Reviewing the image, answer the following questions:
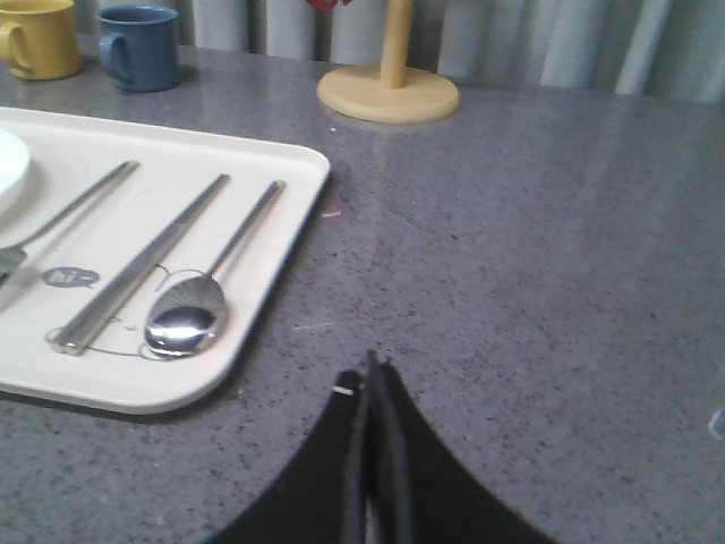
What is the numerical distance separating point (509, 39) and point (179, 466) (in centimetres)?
58.5

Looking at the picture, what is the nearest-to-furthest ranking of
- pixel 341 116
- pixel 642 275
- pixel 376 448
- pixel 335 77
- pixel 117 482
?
pixel 376 448 < pixel 117 482 < pixel 642 275 < pixel 341 116 < pixel 335 77

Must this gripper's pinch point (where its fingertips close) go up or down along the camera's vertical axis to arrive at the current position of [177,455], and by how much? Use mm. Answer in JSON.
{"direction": "down", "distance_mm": 47}

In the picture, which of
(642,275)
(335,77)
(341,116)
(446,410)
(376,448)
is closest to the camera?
(376,448)

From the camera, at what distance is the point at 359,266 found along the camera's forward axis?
1.104 feet

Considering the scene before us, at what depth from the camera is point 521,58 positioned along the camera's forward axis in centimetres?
64.8

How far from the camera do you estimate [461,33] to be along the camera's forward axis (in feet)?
2.081

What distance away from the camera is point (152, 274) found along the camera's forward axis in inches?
12.49

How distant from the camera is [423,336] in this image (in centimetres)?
29.1

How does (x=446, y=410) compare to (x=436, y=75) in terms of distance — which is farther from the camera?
(x=436, y=75)

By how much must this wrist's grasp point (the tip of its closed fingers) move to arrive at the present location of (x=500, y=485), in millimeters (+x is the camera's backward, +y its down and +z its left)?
(-107, 58, -53)

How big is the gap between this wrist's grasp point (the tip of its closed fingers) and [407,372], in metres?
0.156

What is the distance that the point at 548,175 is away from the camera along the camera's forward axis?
0.455m

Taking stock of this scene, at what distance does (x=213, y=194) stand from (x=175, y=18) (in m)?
0.253

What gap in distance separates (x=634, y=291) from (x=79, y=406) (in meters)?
0.301

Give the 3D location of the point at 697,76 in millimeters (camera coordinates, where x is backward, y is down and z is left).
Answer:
(-630, -204, -379)

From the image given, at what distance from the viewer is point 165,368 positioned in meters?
0.260

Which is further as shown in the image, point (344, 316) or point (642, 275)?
point (642, 275)

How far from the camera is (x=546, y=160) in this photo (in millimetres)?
477

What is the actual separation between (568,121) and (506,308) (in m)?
0.318

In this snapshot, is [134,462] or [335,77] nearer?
[134,462]

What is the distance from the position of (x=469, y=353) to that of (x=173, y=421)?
0.470 ft

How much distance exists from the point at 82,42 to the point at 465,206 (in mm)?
532

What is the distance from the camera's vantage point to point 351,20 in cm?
65.0

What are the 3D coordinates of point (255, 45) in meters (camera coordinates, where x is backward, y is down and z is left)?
(-0.694, -0.263, 0.128)

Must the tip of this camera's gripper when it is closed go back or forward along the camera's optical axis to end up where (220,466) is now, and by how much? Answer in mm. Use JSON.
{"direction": "forward", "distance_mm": 106}

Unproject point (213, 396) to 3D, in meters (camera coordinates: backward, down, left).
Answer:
(-0.251, 0.062, 0.065)
